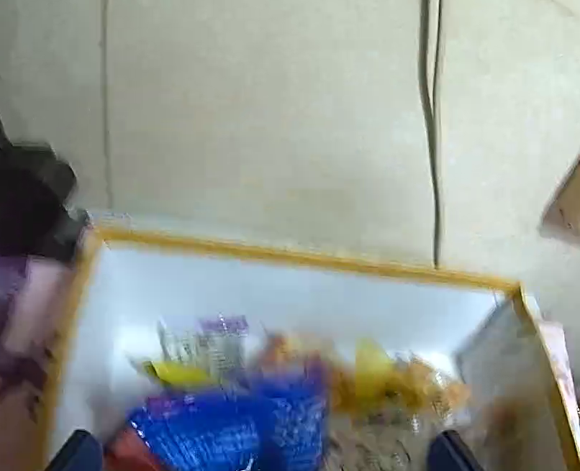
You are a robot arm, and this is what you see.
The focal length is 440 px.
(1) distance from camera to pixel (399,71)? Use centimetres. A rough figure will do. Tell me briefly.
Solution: Pixel (399,71) sits 35 cm from the camera.
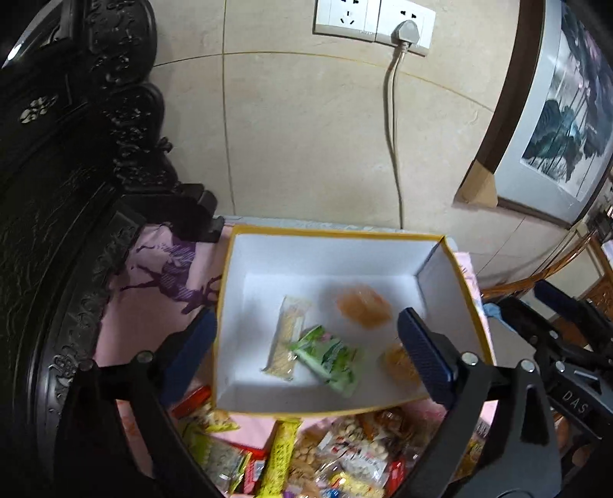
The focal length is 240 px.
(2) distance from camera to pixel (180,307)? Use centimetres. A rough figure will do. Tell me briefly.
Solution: Pixel (180,307) sits 33 cm from the camera.
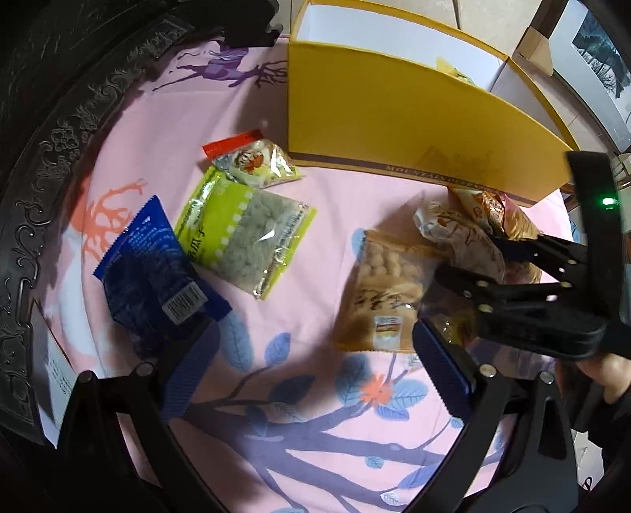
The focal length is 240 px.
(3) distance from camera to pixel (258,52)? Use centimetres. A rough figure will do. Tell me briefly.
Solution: Pixel (258,52) sits 30 cm from the camera.
